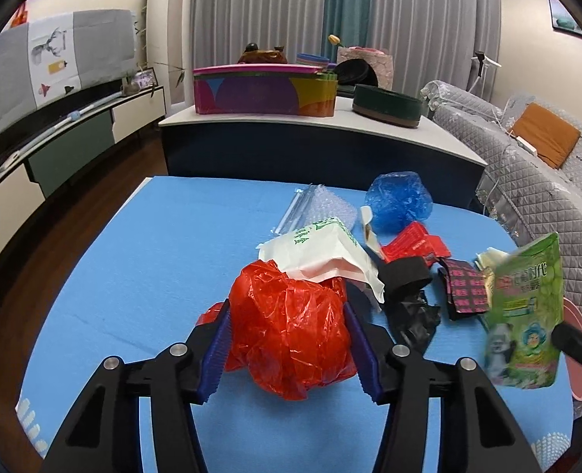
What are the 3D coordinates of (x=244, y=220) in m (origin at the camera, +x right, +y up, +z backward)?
(-0.058, 0.021, -0.300)

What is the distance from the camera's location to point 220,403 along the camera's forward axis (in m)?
0.141

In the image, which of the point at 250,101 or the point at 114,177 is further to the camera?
the point at 114,177

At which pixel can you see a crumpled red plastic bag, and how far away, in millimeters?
(291, 325), 97 millimeters

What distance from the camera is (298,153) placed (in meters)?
0.353

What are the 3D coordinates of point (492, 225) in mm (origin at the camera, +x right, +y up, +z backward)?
(385, 25, -340)

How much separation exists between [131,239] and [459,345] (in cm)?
39.4

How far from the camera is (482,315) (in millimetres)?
191

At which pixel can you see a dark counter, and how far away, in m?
(311, 145), 0.343 m

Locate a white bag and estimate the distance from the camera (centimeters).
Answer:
[322, 255], 17.5 centimeters

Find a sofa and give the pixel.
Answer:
(544, 192)

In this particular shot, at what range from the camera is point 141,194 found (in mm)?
330

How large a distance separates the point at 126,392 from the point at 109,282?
0.212 metres

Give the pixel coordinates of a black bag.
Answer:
[412,309]

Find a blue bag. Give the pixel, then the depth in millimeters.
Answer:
(398,202), 273 millimeters

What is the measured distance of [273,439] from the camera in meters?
0.123

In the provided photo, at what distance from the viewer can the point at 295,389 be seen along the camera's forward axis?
0.098 meters

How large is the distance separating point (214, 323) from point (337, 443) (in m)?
0.132

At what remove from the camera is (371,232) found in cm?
24.2

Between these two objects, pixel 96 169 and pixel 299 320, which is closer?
pixel 299 320

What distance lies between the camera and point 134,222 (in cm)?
28.0

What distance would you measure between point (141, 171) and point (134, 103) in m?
0.465

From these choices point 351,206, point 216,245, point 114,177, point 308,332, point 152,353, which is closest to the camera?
point 308,332
